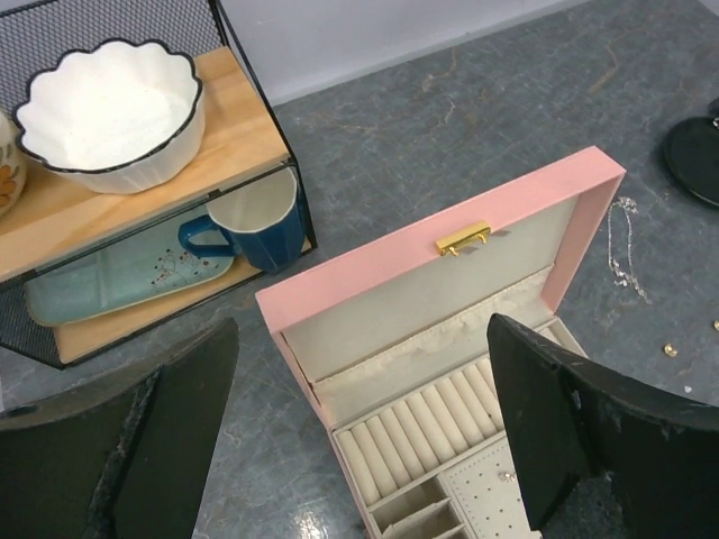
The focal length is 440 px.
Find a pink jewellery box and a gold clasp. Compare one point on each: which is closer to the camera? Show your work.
Pink jewellery box: at (378, 330), depth: about 31.2 cm
Gold clasp: at (455, 241), depth: about 24.1 cm
Depths: 24.1 < 31.2
Closer to the camera: gold clasp
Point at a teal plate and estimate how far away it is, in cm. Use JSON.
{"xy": [146, 266], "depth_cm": 48.0}
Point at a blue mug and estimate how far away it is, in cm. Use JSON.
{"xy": [258, 233], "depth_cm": 38.7}
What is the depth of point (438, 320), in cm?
34.7
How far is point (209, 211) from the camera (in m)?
0.391
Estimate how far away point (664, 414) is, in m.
0.067
